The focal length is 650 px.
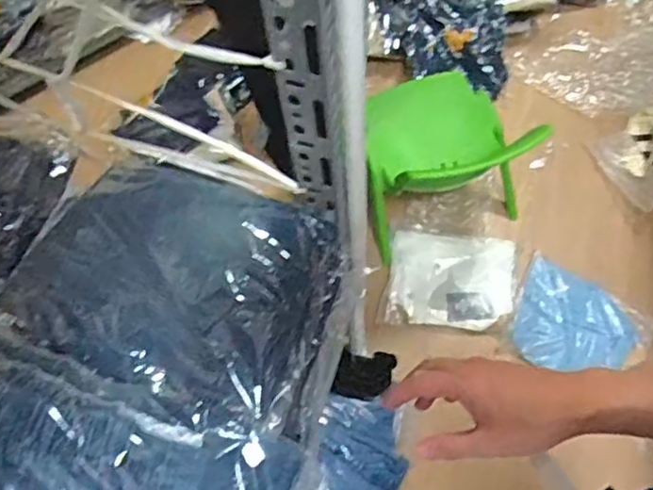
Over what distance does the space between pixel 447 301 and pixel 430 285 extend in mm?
55

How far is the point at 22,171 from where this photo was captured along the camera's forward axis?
69.9cm

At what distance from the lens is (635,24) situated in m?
1.903

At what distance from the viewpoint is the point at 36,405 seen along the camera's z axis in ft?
1.556

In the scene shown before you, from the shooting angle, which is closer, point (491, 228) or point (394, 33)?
point (491, 228)

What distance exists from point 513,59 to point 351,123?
1535 mm

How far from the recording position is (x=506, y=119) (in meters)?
1.763

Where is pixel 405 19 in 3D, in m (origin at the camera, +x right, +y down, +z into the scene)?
(0.221, -0.631, 1.808)

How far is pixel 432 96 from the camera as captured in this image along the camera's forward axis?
4.854 feet

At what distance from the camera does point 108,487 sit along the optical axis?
470 mm

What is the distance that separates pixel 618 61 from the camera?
1.847 metres

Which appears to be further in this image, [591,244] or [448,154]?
[591,244]

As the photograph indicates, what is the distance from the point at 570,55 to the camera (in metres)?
1.879

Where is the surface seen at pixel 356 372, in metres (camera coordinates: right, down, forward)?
(0.051, 0.217, 1.099)

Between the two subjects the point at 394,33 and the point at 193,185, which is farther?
the point at 394,33

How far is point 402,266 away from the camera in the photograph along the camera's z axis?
61.58 inches

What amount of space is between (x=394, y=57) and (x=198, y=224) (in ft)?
4.458

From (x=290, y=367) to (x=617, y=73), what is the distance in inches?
64.48

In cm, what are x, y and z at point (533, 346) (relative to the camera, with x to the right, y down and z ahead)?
(47.8, 23.4, 149.0)

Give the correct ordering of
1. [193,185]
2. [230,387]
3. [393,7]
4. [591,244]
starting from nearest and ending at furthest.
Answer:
[230,387] → [193,185] → [591,244] → [393,7]

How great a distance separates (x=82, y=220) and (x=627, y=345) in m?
1.260

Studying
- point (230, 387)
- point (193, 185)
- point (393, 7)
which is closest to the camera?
point (230, 387)

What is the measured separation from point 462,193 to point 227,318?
1.233 metres
